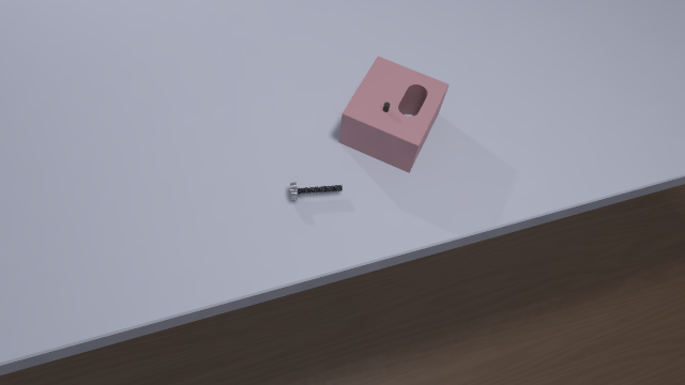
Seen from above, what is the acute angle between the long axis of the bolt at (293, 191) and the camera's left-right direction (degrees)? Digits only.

7

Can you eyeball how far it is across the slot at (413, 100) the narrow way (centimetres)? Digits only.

2.4

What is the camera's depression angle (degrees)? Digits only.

59

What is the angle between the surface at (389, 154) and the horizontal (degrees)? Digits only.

90

